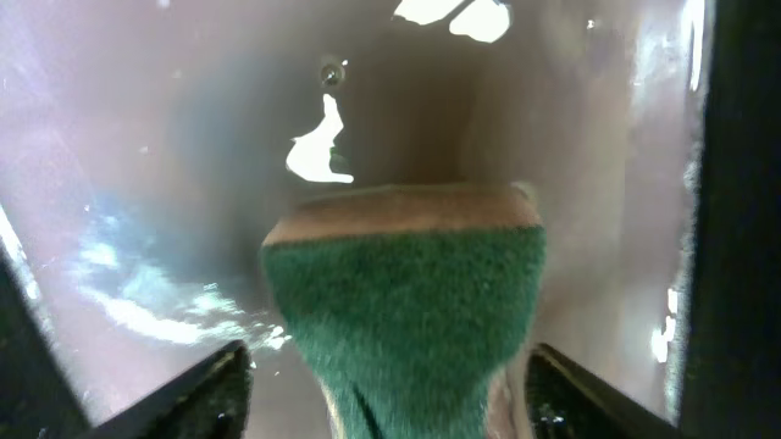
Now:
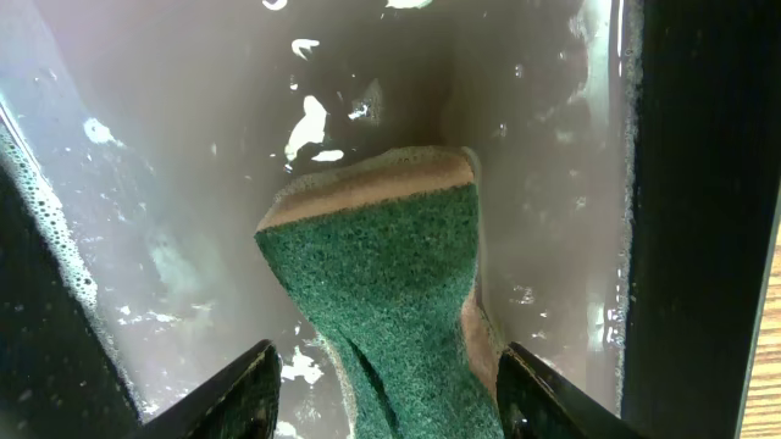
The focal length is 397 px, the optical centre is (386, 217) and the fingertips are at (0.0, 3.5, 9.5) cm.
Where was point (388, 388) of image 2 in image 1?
out of view
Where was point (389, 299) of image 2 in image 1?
[420, 350]
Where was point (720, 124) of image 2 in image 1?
out of view
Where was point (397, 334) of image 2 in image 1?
[419, 393]
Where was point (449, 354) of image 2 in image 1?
[473, 424]
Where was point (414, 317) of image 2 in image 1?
[444, 377]
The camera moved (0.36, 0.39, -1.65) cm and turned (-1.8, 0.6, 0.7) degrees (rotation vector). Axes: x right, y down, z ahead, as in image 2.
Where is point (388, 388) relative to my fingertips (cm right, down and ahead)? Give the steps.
Match in image 1: out of view, so can't triangulate
Depth by eye ≈ 9.7 cm
Right of the camera = (x - centre x) * depth / focal length = (388 - 386) * 9.7 / 397 = 0.0 cm
Down from the camera = (y - centre y) * depth / focal length = (388 - 217) * 9.7 / 397 = 4.2 cm
From the fingertips = (right, down, depth) - fingertips = (0.0, 4.2, 9.7) - (0.0, 3.5, 9.5) = (0.0, 0.7, 0.2) cm
Between the fingers? yes
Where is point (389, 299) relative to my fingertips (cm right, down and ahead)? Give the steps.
Match in image 1: (420, 350)
Lens distortion: small
Corrected for the turn = (420, 350) rotated by (1.8, -0.6, -0.7) degrees = (417, 336)
Disparity in y = 336 - 299 = 37 px
Pixels from centre = 336 - 217 = 119 px
Depth = (focal length * move down - pixels from centre * move ahead) / disparity = (397 * 0.39 - 119 * (-1.65)) / 37 = (154.83 - (-196.35)) / 37 = 351.18 / 37 = 9.5 cm
Right of the camera = (x - centre x) * depth / focal length = (389 - 386) * 9.5 / 397 = 0.1 cm
Down from the camera = (y - centre y) * depth / focal length = (299 - 217) * 9.5 / 397 = 2.0 cm
From the fingertips = (right, down, depth) - fingertips = (0.1, 2.0, 9.5) - (0.0, 3.5, 9.5) = (0.1, -1.5, 0.0) cm
Between the fingers? maybe
